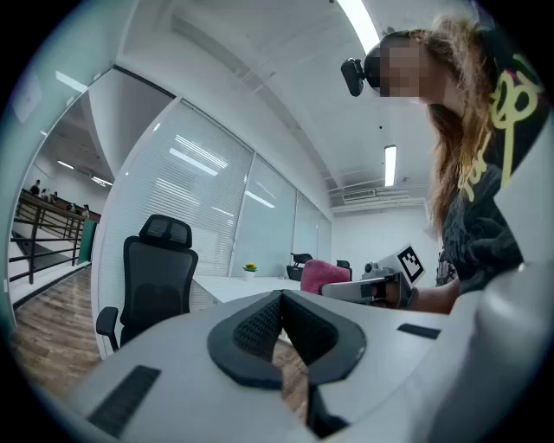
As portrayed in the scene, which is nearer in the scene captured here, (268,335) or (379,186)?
(268,335)

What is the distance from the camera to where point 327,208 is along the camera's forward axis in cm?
365.0

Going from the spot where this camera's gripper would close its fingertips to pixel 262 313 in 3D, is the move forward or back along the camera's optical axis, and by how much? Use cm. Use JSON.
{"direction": "back", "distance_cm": 3.1}

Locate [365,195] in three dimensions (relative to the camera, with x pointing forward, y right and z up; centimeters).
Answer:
(316.1, 240.3, 75.4)

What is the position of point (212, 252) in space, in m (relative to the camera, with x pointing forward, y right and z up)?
(1.105, -0.599, -0.272)

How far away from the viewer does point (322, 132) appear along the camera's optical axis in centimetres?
219.4

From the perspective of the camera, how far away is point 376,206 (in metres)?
3.128

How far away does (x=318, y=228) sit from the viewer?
3072 millimetres

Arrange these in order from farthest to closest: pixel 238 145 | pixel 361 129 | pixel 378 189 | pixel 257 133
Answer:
1. pixel 378 189
2. pixel 361 129
3. pixel 257 133
4. pixel 238 145

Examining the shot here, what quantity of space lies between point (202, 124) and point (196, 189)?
0.747m

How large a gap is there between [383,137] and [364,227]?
2.440 meters

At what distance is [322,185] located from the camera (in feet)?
11.406

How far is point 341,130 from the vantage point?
2.050 metres

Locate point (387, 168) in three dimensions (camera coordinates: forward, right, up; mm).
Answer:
(1919, 2041, 1017)

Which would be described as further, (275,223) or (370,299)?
(275,223)

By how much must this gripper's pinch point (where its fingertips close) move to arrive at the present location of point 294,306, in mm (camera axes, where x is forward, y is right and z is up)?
(-19, 5, -12)

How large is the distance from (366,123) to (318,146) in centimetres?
105.8

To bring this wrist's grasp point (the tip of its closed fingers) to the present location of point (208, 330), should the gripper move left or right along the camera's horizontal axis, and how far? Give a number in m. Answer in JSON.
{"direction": "left", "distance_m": 0.043}

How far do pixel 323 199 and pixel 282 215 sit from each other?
193.8cm

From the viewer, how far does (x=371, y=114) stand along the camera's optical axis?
5.159ft

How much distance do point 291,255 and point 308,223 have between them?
87.5 cm

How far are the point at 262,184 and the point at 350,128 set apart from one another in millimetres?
2035

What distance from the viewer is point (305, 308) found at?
80 millimetres

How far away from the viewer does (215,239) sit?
113.9 centimetres

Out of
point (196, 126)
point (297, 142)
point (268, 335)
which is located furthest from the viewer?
point (297, 142)

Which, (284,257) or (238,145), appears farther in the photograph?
(284,257)

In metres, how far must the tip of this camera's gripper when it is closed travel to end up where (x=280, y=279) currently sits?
1.568
